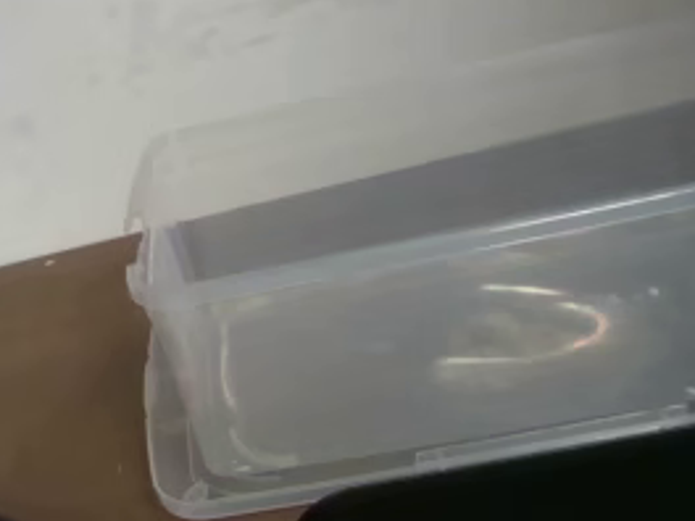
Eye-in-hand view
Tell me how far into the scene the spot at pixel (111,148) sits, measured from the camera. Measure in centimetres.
approximately 58.3 cm
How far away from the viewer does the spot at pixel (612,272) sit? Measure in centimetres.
approximately 32.6 cm
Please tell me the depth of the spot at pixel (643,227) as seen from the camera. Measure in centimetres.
approximately 31.1 cm
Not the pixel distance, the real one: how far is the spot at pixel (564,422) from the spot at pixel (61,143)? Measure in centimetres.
approximately 38.0 cm
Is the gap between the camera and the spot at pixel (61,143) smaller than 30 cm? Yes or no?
no
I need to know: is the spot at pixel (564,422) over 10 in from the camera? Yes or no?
yes
